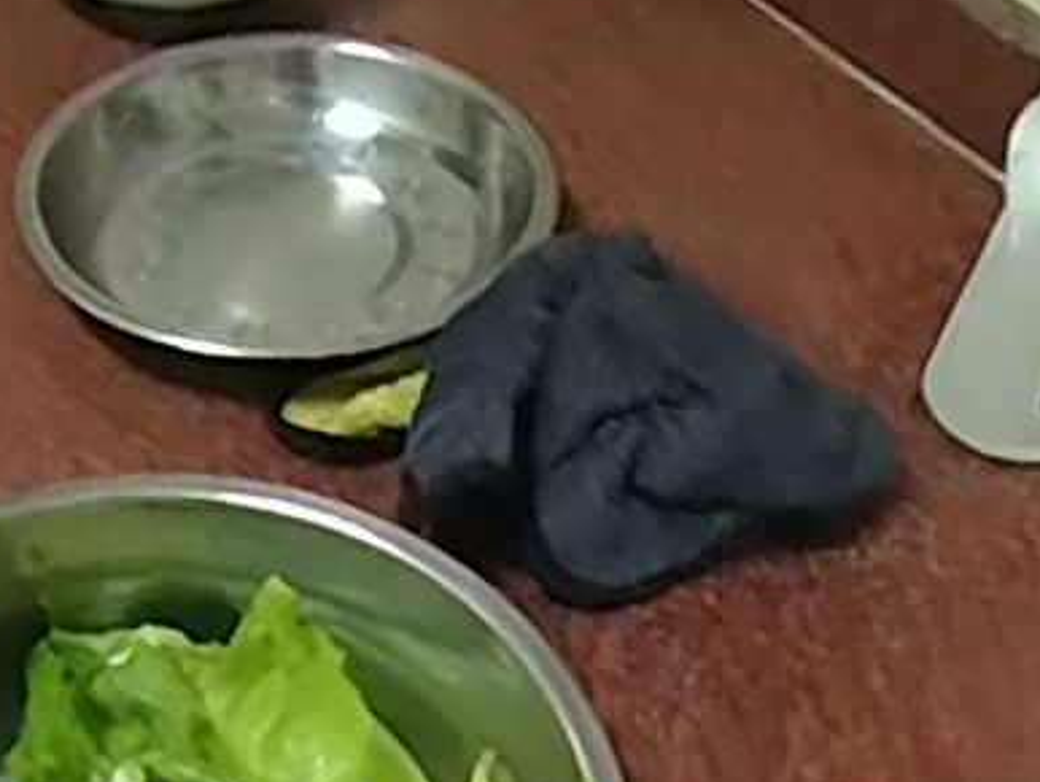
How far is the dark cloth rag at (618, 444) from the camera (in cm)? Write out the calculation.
Opposite edges: (505, 274), (854, 532)
Physical size ≈ 13.6 cm
Size in the image = √((854 - 505)² + (532 - 274)²) = 434 px
Focal length ≈ 1800 px
Depth = focal length · physical size / size in the image = 1800 · 13.6 / 434 = 56.4 cm
